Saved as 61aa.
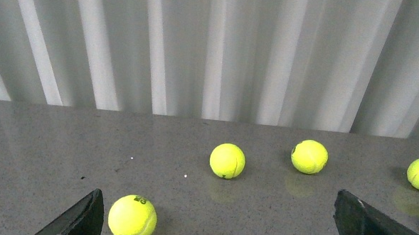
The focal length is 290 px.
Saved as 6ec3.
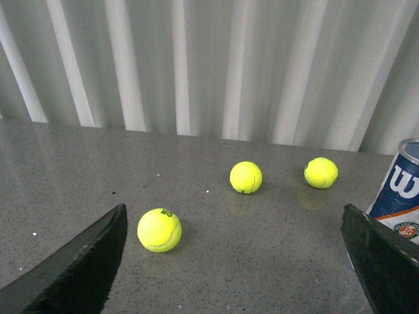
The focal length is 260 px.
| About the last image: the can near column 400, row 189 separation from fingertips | 301 mm |
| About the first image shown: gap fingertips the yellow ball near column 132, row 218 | 295 mm |
